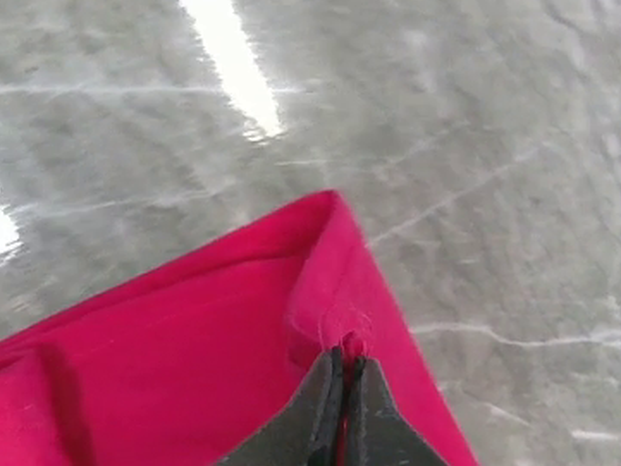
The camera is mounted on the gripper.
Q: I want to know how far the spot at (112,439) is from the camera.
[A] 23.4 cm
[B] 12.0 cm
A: A
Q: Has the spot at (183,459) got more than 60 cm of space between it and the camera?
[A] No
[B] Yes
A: A
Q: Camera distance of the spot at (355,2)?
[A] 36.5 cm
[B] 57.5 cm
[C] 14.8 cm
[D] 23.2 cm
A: D
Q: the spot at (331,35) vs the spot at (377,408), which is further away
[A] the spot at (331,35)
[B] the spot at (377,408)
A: A
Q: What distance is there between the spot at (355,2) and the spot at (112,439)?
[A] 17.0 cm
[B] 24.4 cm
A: A
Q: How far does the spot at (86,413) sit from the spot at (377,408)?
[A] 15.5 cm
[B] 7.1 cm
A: A
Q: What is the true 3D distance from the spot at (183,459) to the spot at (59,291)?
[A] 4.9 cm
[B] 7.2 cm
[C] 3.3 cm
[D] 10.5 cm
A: B
